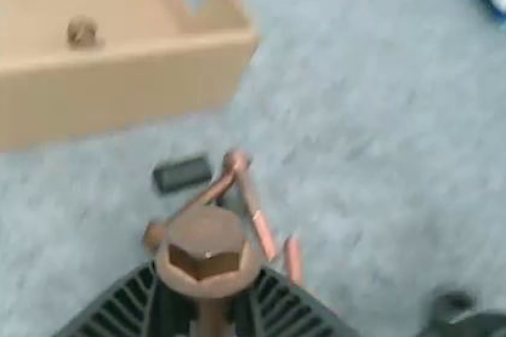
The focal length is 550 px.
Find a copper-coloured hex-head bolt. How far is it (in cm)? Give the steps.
Pixel: (237, 163)
Opposite edges: (231, 151), (277, 250)
Span in the image = sqrt((277 - 231)^2 + (250 - 151)^2) = 109 px
Physical span ≈ 7.0 cm
Depth = focal length * physical span / span in the image = 550 * 7.0 / 109 = 35.3 cm
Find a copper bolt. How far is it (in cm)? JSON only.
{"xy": [212, 193], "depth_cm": 33.8}
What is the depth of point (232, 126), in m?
0.388
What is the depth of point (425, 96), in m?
0.485
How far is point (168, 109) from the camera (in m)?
0.360
